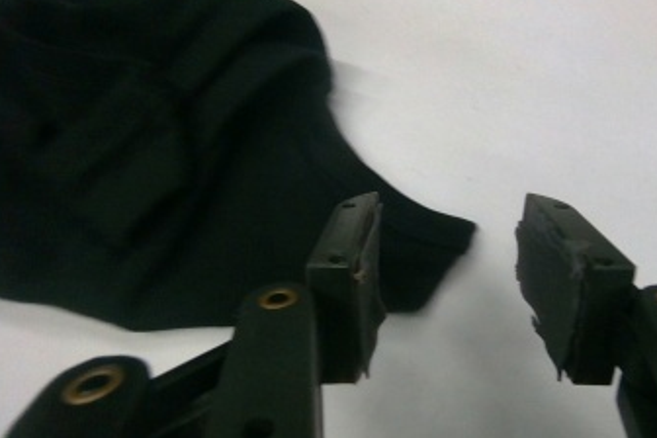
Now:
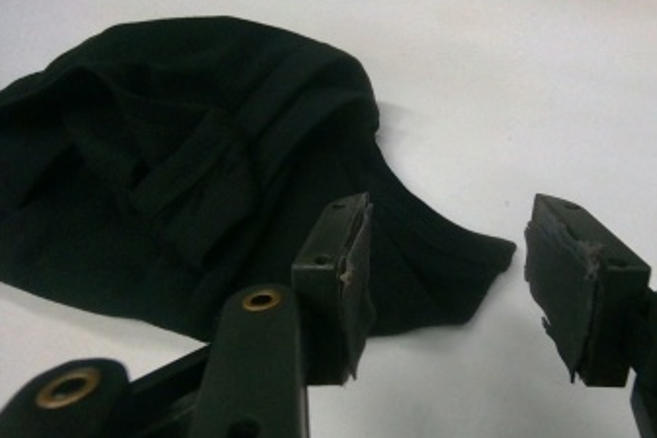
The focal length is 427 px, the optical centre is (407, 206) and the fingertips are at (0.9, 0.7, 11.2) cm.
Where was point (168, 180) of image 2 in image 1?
[83, 145]
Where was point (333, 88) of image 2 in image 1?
[281, 43]
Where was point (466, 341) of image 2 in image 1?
[421, 328]
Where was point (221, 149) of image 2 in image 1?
[149, 110]
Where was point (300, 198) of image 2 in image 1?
[242, 167]
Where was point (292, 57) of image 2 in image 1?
[233, 4]
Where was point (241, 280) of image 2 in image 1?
[175, 261]
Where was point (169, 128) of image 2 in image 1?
[82, 82]
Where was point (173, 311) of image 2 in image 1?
[92, 295]
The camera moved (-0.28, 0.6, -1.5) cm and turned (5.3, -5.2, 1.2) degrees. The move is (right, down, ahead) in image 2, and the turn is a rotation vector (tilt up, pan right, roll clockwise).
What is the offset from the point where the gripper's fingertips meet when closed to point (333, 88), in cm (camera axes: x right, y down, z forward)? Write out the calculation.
Match in image 1: (281, 43)
Lens distortion: small
Corrected for the turn = (281, 43) rotated by (-5.3, 5.2, -1.2) degrees = (322, 92)
Disparity in x = 322 - 333 = -11 px
Pixels from centre = 322 - 407 = -85 px
Depth = (focal length · move right - pixels from centre · move ahead) / disparity = (427 · (-0.28) - (-85) · (-1.5)) / (-11) = (-119.56 - 127.5) / (-11) = -247.06 / (-11) = 22.5 cm
Right of the camera = (x - centre x) · depth / focal length = (333 - 407) · 22.5 / 427 = -3.9 cm
Down from the camera = (y - centre y) · depth / focal length = (88 - 206) · 22.5 / 427 = -6.2 cm
Offset = (right, down, depth) - fingertips = (-3.9, -6.2, 22.5) - (0.9, 0.7, 11.2) = (-4.8, -6.9, 11.3) cm
Between the fingers? no
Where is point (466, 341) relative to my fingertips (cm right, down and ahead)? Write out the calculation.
Match in image 1: (421, 328)
Lens distortion: small
Corrected for the turn = (421, 328) rotated by (-5.3, 5.2, -1.2) degrees = (464, 372)
Disparity in y = 372 - 341 = 31 px
Pixels from centre = 372 - 206 = 166 px
Depth = (focal length · move down - pixels from centre · move ahead) / disparity = (427 · 0.6 - 166 · (-1.5)) / 31 = (256.2 - (-249)) / 31 = 505.2 / 31 = 16.3 cm
Right of the camera = (x - centre x) · depth / focal length = (466 - 407) · 16.3 / 427 = 2.3 cm
Down from the camera = (y - centre y) · depth / focal length = (341 - 206) · 16.3 / 427 = 5.2 cm
Offset = (right, down, depth) - fingertips = (2.3, 5.2, 16.3) - (0.9, 0.7, 11.2) = (1.4, 4.5, 5.1) cm
Between the fingers? no
